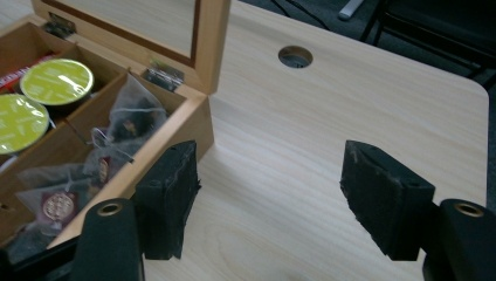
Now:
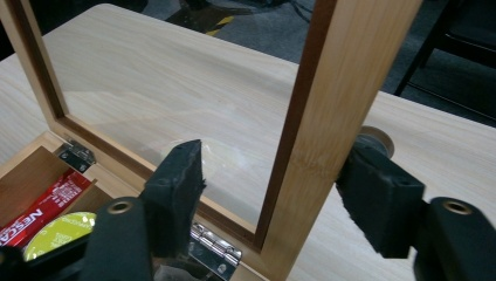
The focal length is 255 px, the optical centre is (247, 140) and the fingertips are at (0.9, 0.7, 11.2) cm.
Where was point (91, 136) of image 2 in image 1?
[72, 10]
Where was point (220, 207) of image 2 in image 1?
[170, 47]
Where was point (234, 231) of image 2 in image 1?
[179, 58]
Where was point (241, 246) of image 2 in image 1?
[183, 68]
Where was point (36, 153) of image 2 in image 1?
[26, 27]
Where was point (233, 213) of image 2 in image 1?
[177, 48]
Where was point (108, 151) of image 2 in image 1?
[87, 19]
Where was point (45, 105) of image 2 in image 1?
out of view
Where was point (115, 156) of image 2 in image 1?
[93, 21]
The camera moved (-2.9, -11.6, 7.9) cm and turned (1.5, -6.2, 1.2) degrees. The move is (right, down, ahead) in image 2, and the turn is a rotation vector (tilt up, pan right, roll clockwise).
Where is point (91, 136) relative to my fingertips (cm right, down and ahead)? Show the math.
Same point in image 1: (72, 10)
Lens distortion: small
With the camera's turn undone = (72, 10) rotated by (-1.5, 6.2, -1.2) degrees = (109, 29)
Parallax in y = 29 - 136 = -107 px
Pixels from centre = 29 - 140 = -111 px
Depth = (focal length * move down - pixels from centre * move ahead) / parallax = (255 * (-11.6) - (-111) * 7.9) / (-107) = (-2958 - (-876.9)) / (-107) = -2081.1 / (-107) = 19.4 cm
Right of the camera = (x - centre x) * depth / focal length = (91 - 247) * 19.4 / 255 = -11.9 cm
Down from the camera = (y - centre y) * depth / focal length = (136 - 140) * 19.4 / 255 = -0.3 cm
From the fingertips = (right, down, depth) - fingertips = (-11.9, -0.3, 19.4) - (0.9, 0.7, 11.2) = (-12.8, -1.0, 8.2) cm
Between the fingers? no
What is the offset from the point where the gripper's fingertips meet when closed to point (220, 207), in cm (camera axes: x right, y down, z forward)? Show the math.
Same point in image 1: (170, 47)
Lens distortion: small
With the camera's turn undone = (170, 47) rotated by (-1.5, 6.2, -1.2) degrees = (198, 58)
Parallax in y = 58 - 207 = -149 px
Pixels from centre = 58 - 140 = -82 px
Depth = (focal length * move down - pixels from centre * move ahead) / parallax = (255 * (-11.6) - (-82) * 7.9) / (-149) = (-2958 - (-647.8)) / (-149) = -2310.2 / (-149) = 15.5 cm
Right of the camera = (x - centre x) * depth / focal length = (220 - 247) * 15.5 / 255 = -1.6 cm
Down from the camera = (y - centre y) * depth / focal length = (207 - 140) * 15.5 / 255 = 4.1 cm
From the fingertips = (right, down, depth) - fingertips = (-1.6, 4.1, 15.5) - (0.9, 0.7, 11.2) = (-2.5, 3.4, 4.3) cm
Between the fingers? no
